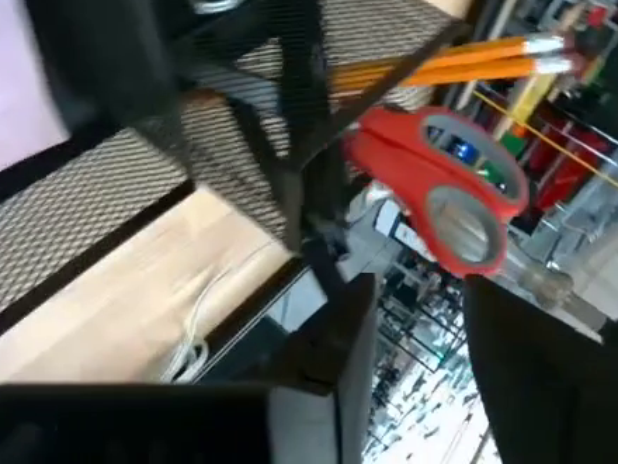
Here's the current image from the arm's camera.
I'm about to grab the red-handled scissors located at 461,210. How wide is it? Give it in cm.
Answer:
8 cm
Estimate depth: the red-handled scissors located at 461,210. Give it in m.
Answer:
0.19 m
